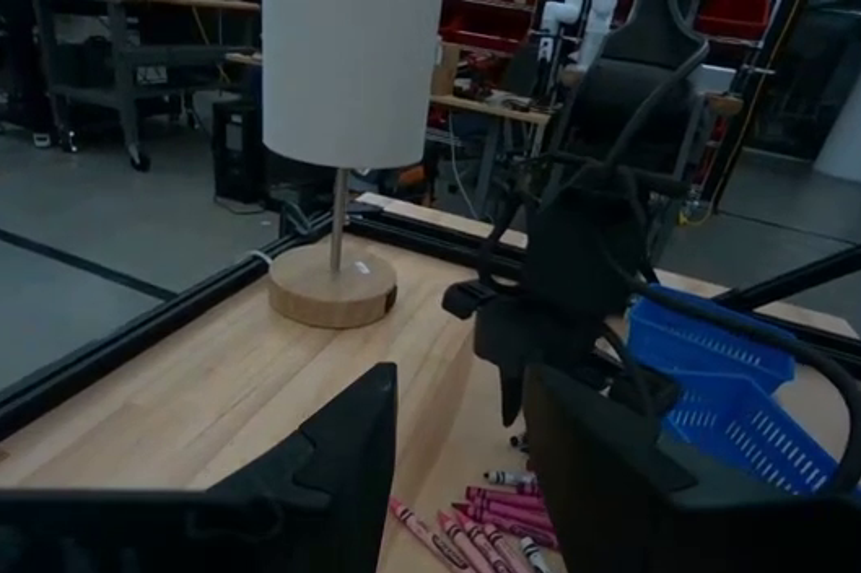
What's the fingertip-to-target distance if the target is the crayon at (448, 554)? Round it. Tell me briefly.
My estimate: 26 cm.
Tell me the horizontal and vertical moves to align the end effector with the lamp. Round it. Tell me briefly.
7 cm to the left and 10 cm up to line up with the lamp.
What's the remaining forward stroke to the lamp? Round it. Tell me briefly.
37 cm ahead.
